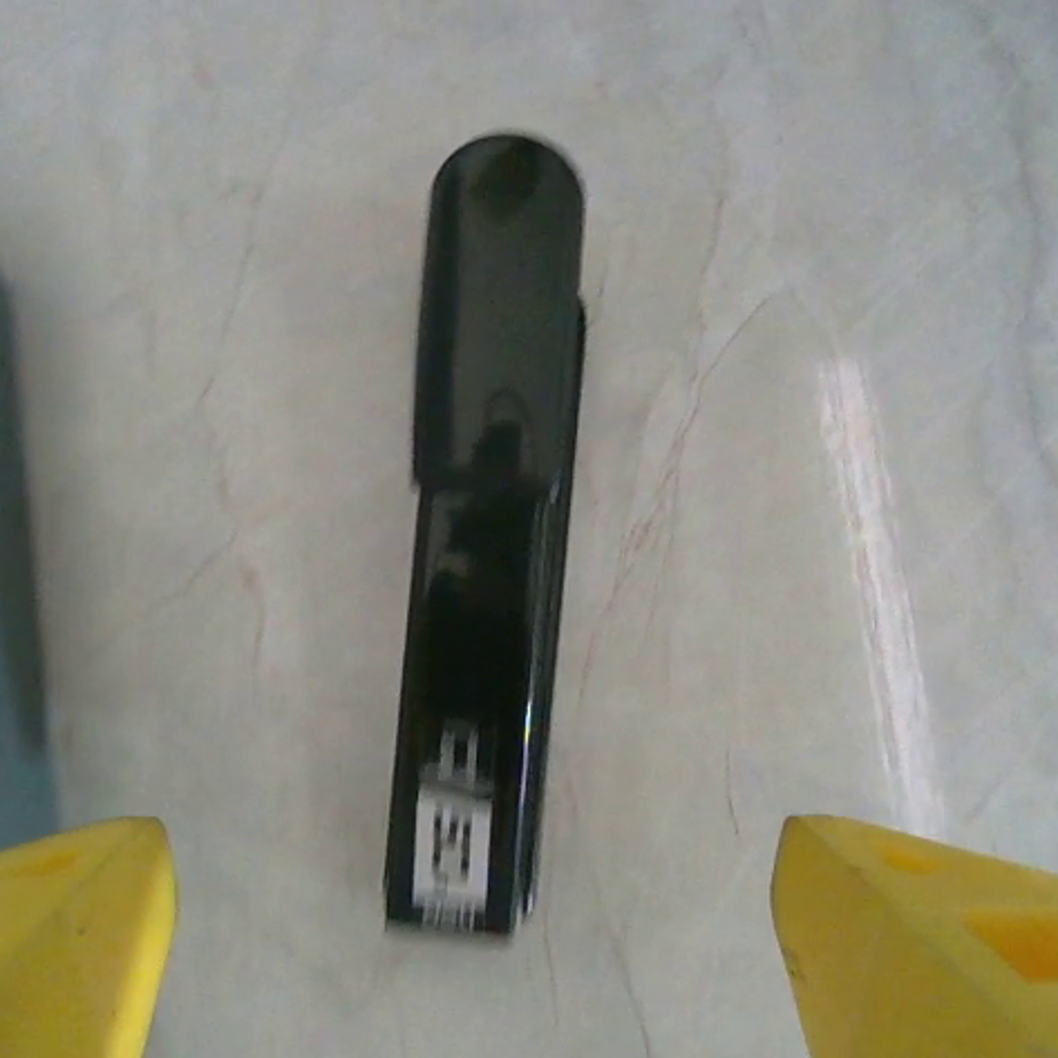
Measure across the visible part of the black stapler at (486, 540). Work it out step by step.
Actual span ≈ 14.4 cm
Edge pixels: (460, 929), (515, 135)
Apparent span = √((515 - 460)² + (929 - 135)²) = 796 px
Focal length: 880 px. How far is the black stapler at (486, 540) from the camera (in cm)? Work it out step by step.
Depth = focal length · actual span / apparent span = 880 · 14.4 / 796 = 15.9 cm
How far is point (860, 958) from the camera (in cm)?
7.5
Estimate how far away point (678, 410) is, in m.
0.211
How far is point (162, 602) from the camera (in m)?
0.205
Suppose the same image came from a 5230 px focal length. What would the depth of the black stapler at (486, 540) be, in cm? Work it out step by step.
Depth = focal length · actual span / apparent span = 5230 · 14.4 / 796 = 94.6 cm
